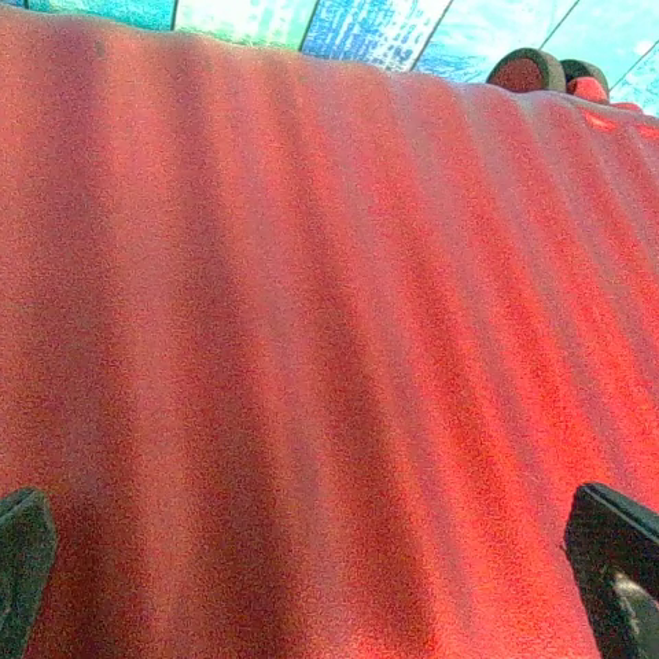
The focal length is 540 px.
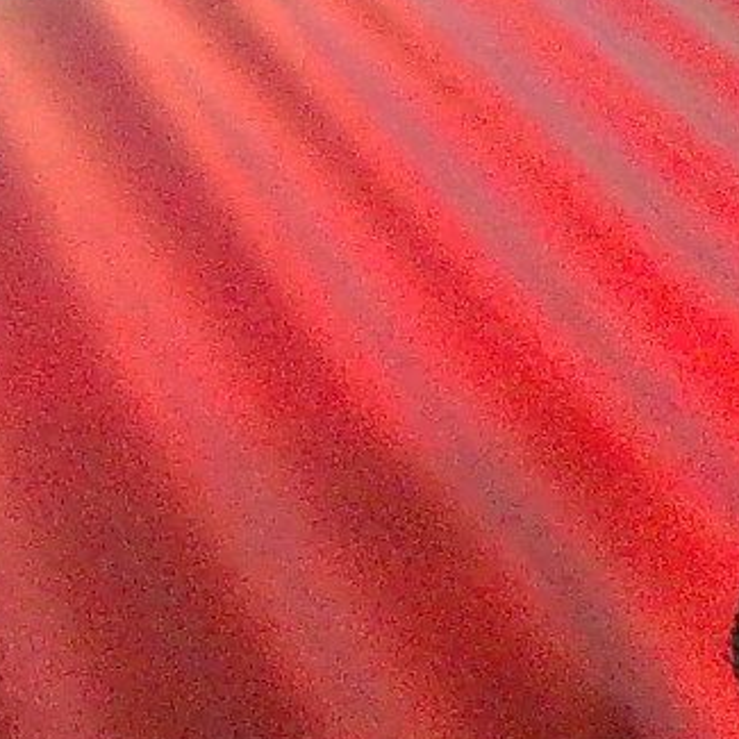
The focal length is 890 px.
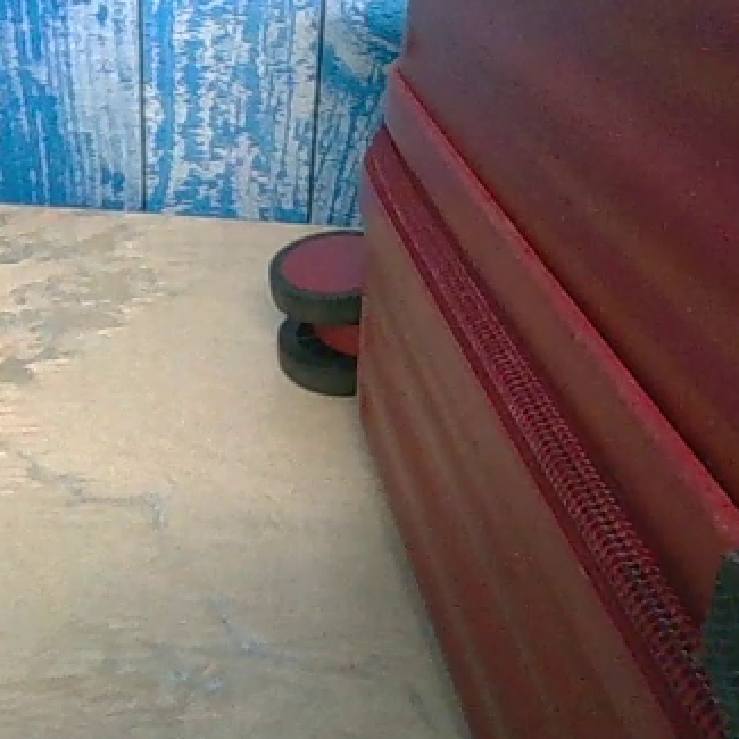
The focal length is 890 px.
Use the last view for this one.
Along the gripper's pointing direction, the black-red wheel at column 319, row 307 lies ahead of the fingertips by 0.225 meters.
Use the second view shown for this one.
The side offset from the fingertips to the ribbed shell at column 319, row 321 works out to 0.002 meters to the right.
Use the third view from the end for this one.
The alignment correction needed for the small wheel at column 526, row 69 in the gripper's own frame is 0.121 meters to the right and 0.068 meters up.
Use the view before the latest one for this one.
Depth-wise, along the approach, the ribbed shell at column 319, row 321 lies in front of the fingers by 0.047 meters.
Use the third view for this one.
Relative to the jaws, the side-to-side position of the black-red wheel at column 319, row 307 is 0.005 meters to the right.
